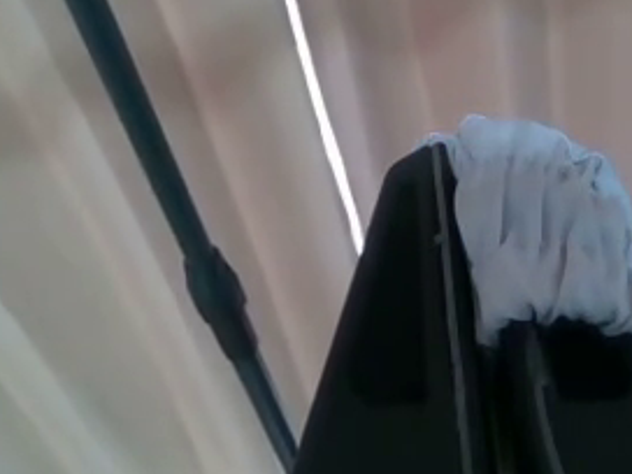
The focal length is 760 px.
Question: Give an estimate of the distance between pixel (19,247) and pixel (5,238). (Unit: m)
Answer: 0.02 metres

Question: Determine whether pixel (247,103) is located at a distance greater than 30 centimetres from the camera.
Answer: Yes

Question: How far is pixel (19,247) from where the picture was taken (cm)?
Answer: 83 centimetres

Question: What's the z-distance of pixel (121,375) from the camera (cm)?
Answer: 99 centimetres

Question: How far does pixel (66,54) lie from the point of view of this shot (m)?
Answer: 0.69 metres

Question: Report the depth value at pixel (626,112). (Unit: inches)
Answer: 32 inches

